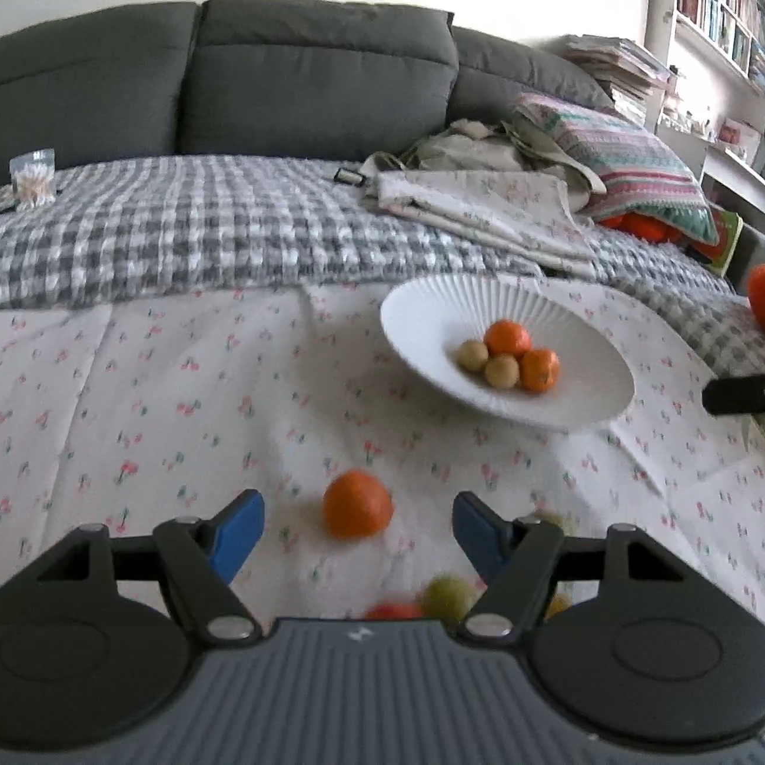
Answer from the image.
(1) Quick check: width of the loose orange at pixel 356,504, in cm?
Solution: about 3.5 centimetres
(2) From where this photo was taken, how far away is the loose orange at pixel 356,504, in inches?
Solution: about 8.3 inches
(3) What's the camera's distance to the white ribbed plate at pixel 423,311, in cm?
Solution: about 36.8 centimetres
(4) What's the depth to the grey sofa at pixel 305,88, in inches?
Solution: about 29.1 inches
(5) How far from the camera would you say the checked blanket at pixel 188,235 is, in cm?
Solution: about 40.0 centimetres
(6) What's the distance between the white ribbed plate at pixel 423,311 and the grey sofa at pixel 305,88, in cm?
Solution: about 69.2 centimetres
